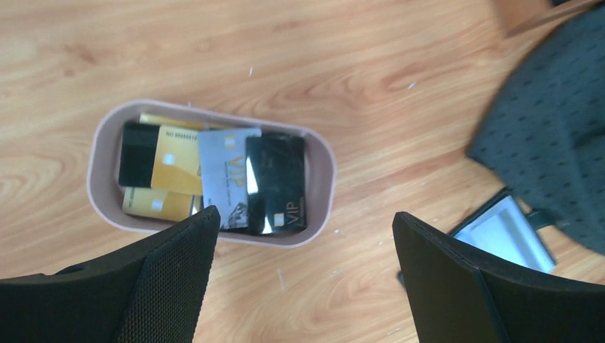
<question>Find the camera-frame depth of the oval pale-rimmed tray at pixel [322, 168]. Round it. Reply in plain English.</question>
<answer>Approximately 28 centimetres.</answer>
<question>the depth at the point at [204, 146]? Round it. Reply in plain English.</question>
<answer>26 centimetres.</answer>
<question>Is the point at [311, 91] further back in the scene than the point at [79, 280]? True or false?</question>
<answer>True</answer>
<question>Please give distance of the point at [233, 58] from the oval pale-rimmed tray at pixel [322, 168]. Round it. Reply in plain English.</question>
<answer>Around 13 centimetres, point to point.</answer>
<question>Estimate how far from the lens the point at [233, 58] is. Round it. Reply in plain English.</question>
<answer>29 centimetres.</answer>
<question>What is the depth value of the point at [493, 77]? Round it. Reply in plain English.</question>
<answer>The point at [493, 77] sits about 34 centimetres away.</answer>
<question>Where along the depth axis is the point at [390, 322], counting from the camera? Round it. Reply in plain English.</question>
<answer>About 31 centimetres.</answer>
